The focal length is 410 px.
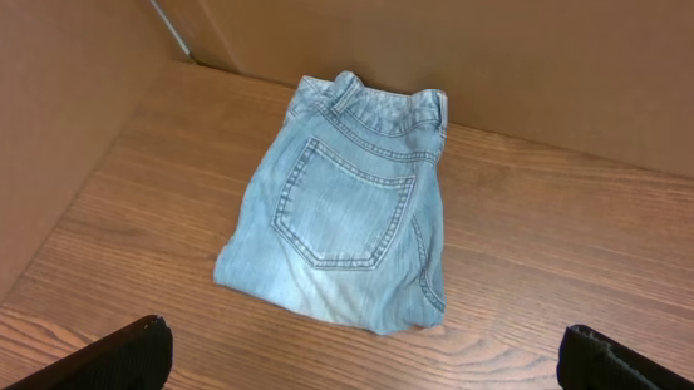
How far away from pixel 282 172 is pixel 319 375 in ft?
0.69

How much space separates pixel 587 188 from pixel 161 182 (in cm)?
52.6

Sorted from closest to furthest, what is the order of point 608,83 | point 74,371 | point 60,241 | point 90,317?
point 74,371, point 608,83, point 90,317, point 60,241

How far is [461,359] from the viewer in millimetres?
402

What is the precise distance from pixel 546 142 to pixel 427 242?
219mm

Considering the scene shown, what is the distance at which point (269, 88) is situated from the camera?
581mm

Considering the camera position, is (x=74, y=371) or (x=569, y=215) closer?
(x=74, y=371)

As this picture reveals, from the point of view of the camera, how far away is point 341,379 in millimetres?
403

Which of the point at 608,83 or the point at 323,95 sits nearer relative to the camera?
the point at 608,83

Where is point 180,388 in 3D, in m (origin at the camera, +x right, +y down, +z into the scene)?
(-0.166, 0.193, 0.412)

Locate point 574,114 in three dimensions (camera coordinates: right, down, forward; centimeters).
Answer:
(24.8, -8.8, 43.1)

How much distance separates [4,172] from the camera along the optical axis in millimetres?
438

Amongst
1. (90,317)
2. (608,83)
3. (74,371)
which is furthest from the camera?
(90,317)

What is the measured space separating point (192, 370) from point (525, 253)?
373 millimetres

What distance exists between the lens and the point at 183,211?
0.50 metres

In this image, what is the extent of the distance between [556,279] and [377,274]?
0.668ft

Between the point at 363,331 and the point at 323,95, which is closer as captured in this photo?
the point at 363,331

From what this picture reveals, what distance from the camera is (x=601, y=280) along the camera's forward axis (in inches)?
16.71

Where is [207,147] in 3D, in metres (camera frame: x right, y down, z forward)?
(-0.182, -0.063, 0.544)

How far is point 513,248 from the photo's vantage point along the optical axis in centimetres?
44.8

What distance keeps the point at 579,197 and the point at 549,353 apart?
187mm

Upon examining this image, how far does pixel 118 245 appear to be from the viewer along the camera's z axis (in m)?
0.49

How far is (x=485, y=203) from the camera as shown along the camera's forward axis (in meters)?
0.48
